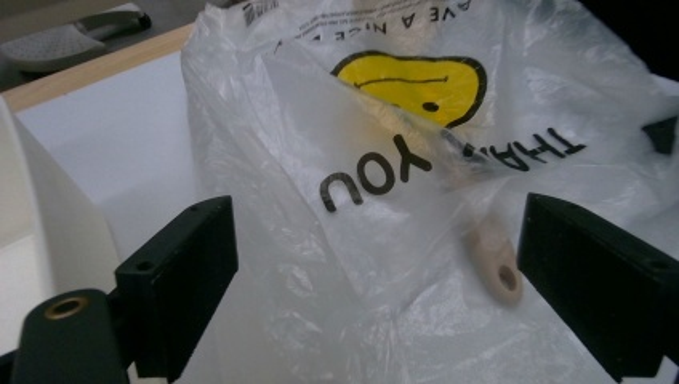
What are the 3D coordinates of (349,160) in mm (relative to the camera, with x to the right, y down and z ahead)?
(7, -22, 239)

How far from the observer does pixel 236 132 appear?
10.25 inches

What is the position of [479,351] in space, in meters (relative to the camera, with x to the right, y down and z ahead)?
(0.066, 0.075, 0.162)

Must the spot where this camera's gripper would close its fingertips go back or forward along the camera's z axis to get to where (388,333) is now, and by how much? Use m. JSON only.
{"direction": "forward", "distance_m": 0.056}

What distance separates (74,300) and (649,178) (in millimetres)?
285

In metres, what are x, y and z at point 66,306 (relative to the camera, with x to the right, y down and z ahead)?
(-0.048, 0.020, 0.060)

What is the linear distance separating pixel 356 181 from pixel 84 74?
0.347 m

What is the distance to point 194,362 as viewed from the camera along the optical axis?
168mm

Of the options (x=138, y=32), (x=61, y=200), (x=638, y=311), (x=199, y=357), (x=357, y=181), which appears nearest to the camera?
(x=638, y=311)

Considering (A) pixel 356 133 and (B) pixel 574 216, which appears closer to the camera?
(B) pixel 574 216

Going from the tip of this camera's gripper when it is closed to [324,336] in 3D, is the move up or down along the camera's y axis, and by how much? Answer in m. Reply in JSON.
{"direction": "down", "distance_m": 0.064}

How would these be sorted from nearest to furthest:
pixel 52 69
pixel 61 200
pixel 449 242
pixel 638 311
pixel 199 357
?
pixel 638 311 < pixel 61 200 < pixel 199 357 < pixel 449 242 < pixel 52 69

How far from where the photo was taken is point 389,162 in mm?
234

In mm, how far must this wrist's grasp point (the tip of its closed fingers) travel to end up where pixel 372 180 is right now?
115

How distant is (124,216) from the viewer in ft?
0.741

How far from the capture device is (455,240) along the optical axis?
0.649 ft

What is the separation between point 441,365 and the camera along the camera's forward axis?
0.523 feet

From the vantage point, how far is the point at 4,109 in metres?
0.149

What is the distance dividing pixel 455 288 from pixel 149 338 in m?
0.153

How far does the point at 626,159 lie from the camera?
0.739 feet

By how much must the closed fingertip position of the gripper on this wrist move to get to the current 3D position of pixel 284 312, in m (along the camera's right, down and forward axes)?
(-0.038, 0.055, 0.067)

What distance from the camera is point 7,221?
20.9cm

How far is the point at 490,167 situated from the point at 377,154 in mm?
75

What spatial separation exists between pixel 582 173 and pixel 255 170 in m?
0.215

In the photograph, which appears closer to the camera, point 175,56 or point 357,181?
point 357,181

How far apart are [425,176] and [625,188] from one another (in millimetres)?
121

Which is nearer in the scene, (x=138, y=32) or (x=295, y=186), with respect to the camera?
(x=295, y=186)
